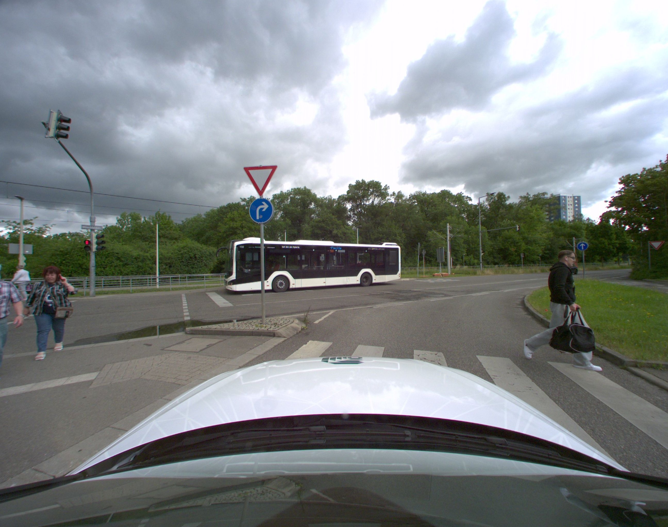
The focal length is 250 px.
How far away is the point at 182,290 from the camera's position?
656 inches

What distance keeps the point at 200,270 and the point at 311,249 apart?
986 inches

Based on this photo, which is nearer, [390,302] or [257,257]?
[390,302]

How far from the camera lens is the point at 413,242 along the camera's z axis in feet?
247

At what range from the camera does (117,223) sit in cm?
4709

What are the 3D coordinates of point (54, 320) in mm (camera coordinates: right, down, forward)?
(-4997, 1009, 4391)

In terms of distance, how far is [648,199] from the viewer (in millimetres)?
26715

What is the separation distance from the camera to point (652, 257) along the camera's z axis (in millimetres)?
23894

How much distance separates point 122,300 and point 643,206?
171 ft

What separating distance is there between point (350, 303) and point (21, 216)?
1746cm

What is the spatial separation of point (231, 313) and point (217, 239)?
54.6 m

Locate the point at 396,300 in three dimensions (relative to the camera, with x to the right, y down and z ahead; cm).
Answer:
(238, 158, 1033)

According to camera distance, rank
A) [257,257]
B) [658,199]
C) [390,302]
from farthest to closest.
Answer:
[658,199], [257,257], [390,302]

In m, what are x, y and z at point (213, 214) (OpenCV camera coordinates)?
(-33.67, -12.69, 67.31)

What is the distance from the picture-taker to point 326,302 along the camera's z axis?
32.6ft

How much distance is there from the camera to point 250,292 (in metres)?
14.0

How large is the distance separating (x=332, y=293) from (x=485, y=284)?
11625mm

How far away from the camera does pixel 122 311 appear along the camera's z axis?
8695 mm

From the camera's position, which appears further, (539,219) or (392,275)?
(539,219)

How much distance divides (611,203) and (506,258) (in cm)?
4176

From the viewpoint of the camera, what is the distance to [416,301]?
10.1 metres

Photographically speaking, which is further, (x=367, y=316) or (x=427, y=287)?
(x=427, y=287)

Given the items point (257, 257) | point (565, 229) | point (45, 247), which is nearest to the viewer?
point (257, 257)
